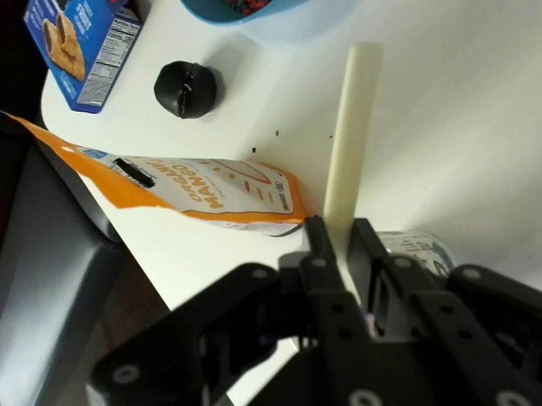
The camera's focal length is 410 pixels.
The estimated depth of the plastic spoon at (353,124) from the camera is 14.8 cm.
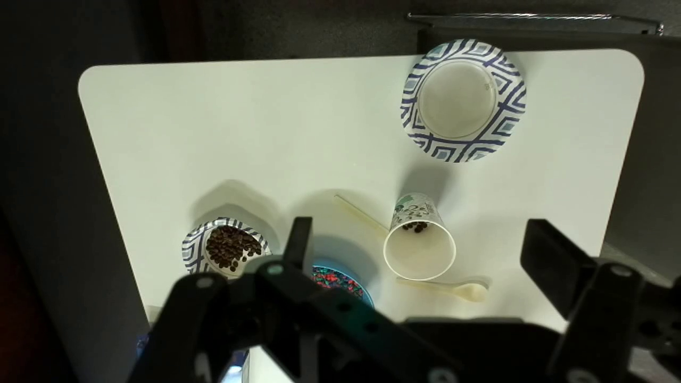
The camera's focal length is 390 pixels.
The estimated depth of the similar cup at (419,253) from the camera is 53.5 cm.
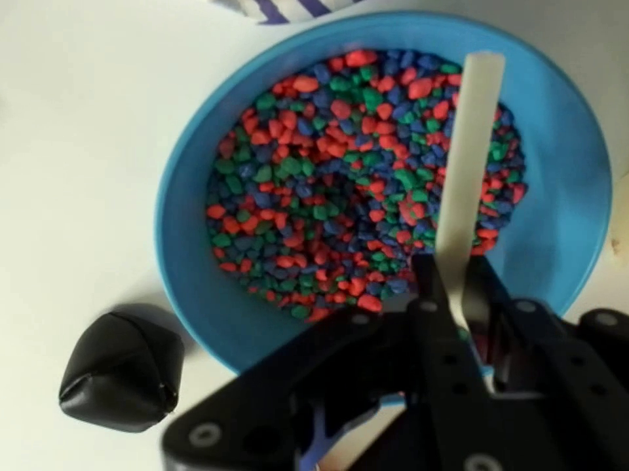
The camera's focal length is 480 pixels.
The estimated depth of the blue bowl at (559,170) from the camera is 19.0 cm.
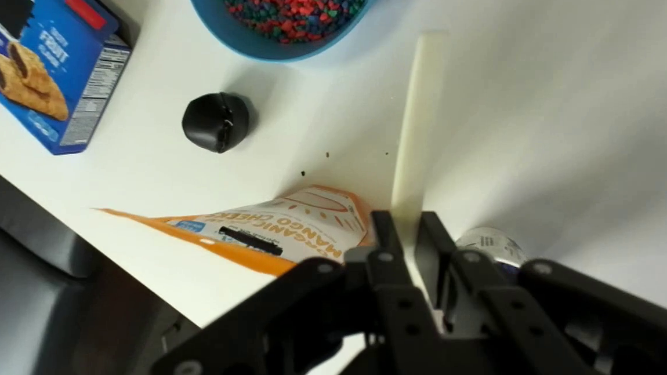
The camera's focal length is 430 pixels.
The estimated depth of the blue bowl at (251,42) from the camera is 35.7 cm.
